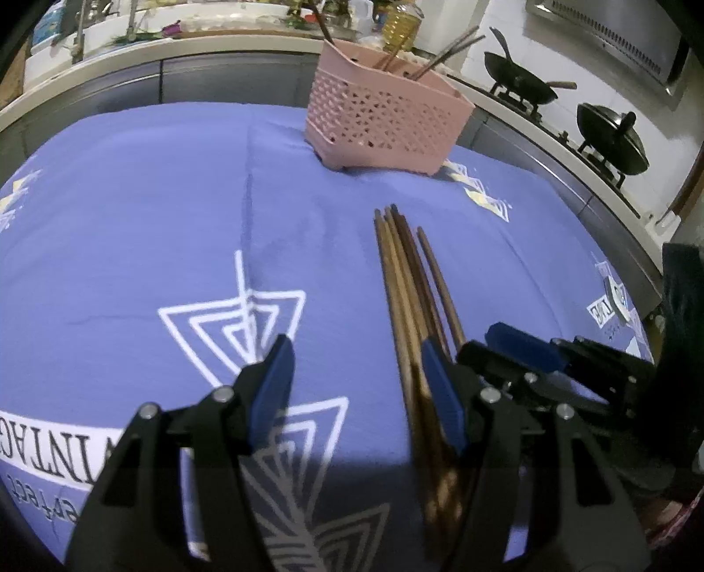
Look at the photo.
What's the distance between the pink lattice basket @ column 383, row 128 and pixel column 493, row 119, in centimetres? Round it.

62 centimetres.

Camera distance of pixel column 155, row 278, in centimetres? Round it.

13 centimetres.

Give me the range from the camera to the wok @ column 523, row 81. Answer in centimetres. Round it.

58 centimetres.

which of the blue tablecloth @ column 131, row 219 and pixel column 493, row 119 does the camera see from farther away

Pixel column 493, row 119.

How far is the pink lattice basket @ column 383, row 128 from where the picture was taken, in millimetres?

225 millimetres.

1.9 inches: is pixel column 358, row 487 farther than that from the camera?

Yes.

